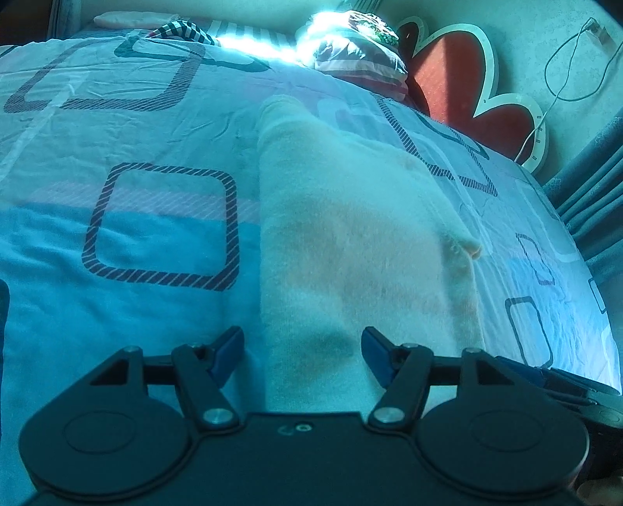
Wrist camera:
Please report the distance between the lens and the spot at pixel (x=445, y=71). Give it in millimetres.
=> 1116 millimetres
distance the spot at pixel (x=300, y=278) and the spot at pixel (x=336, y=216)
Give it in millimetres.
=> 49 millimetres
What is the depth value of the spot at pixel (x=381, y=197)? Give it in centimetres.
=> 21.5 centimetres
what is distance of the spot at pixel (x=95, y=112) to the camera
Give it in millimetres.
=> 206 millimetres
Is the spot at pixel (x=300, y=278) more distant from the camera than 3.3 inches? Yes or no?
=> yes
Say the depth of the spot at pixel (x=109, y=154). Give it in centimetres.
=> 18.9 centimetres
